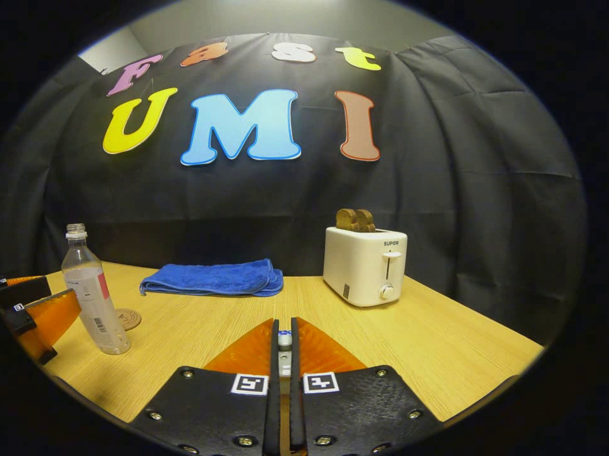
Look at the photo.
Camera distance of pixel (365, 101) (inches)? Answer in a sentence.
The depth of pixel (365, 101) is 22.5 inches.
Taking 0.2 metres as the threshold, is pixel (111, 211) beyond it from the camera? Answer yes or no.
yes
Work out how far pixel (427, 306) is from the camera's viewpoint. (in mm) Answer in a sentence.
The camera sees pixel (427, 306) at a depth of 343 millimetres.
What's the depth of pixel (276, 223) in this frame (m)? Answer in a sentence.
Pixel (276, 223) has a depth from the camera of 0.537 metres.
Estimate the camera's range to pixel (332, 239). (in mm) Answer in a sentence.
Seen from the camera, pixel (332, 239) lies at a depth of 474 millimetres.
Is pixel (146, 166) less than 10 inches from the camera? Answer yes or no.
no
